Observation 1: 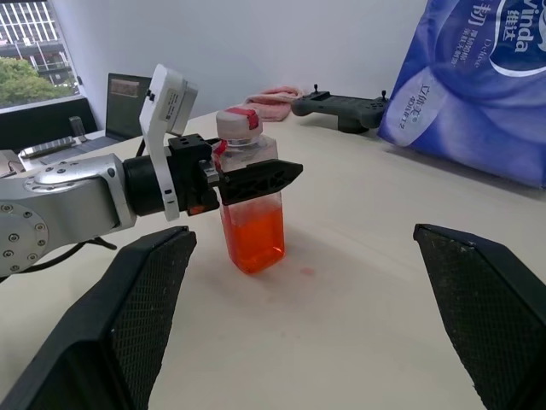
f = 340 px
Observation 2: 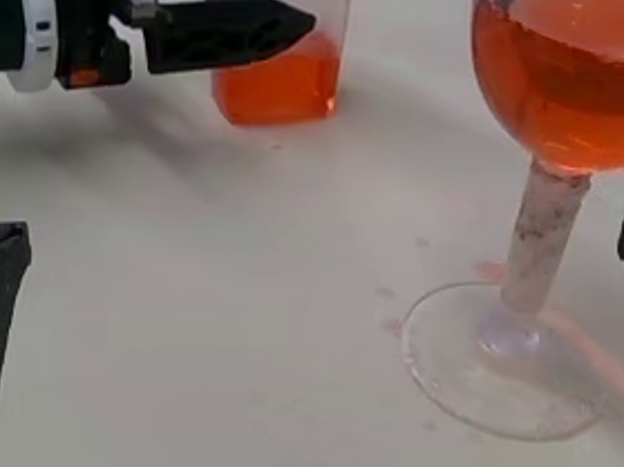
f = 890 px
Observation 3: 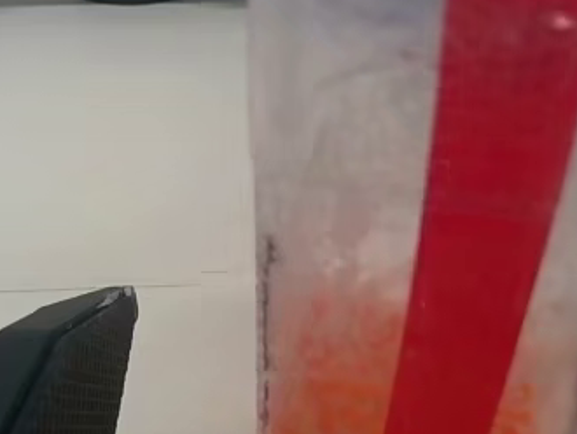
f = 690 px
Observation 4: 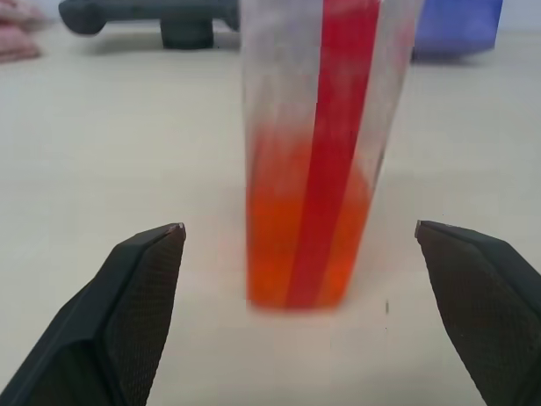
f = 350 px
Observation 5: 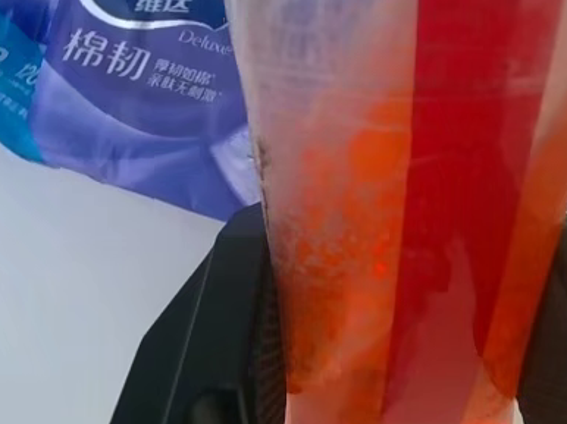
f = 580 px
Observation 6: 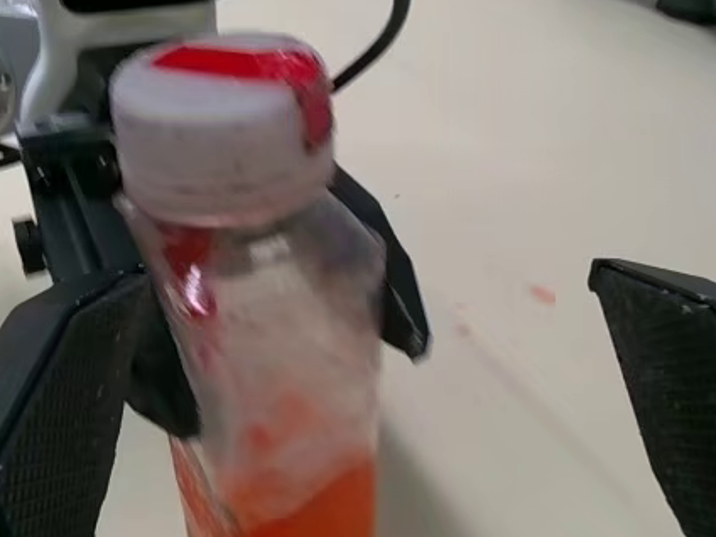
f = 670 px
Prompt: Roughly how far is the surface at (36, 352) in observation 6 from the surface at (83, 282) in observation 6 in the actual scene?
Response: 0.018 m

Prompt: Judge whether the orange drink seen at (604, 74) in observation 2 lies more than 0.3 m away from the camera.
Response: no

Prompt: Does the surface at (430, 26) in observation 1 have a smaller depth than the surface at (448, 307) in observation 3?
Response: no

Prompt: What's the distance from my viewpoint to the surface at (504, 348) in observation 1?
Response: 0.065 m

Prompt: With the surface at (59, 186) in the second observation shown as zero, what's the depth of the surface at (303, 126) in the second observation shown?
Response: 0.051 m

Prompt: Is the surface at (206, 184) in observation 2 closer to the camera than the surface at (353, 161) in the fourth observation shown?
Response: no

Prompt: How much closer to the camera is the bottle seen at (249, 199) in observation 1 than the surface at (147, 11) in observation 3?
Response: 0.118 m

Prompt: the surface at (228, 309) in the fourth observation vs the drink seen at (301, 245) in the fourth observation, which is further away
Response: the surface at (228, 309) in the fourth observation

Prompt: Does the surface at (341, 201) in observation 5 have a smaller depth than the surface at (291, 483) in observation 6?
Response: yes

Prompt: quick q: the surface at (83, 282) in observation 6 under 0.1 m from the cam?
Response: yes

